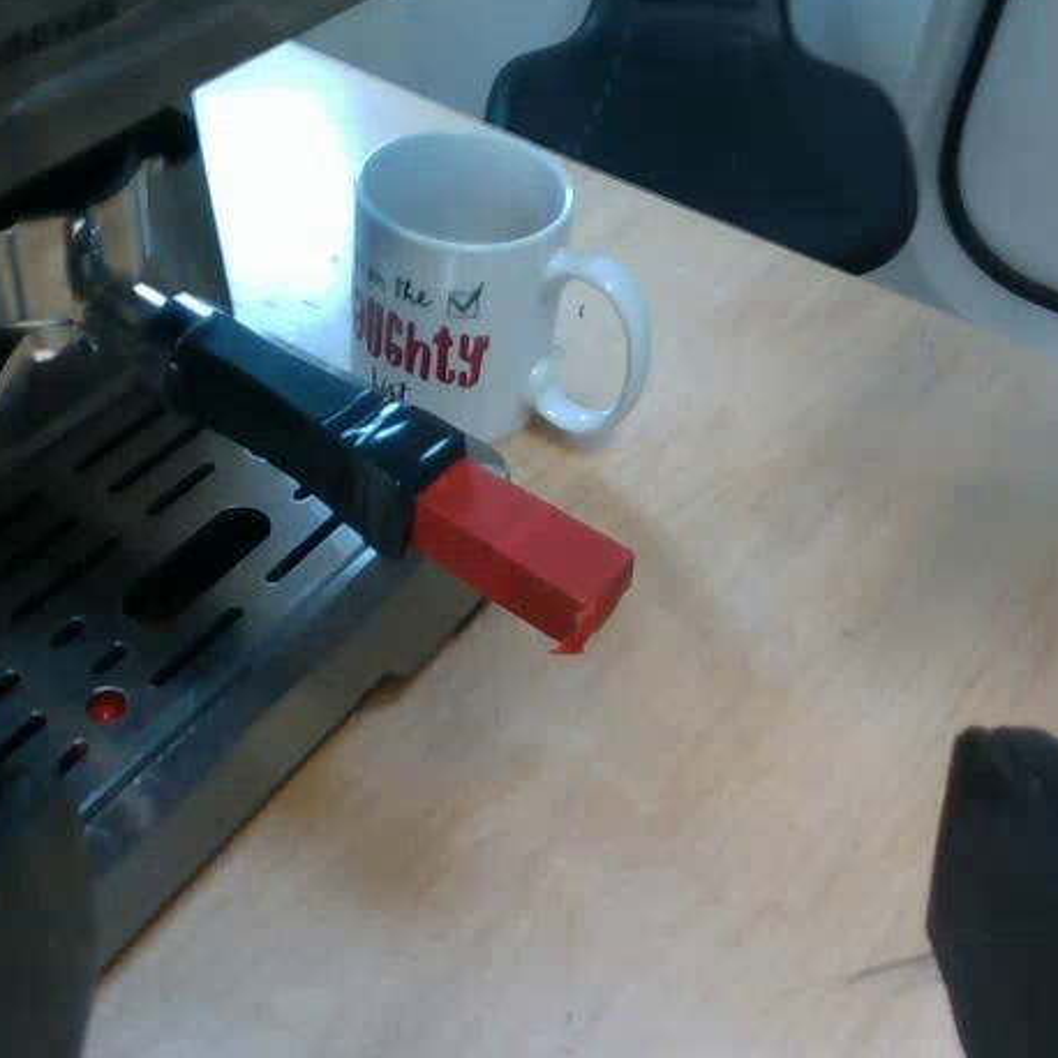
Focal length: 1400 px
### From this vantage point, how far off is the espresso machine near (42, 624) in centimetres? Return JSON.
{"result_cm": 40}

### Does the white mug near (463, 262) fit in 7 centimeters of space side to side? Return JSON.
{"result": false}

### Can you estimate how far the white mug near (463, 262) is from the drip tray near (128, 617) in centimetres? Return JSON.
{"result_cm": 17}

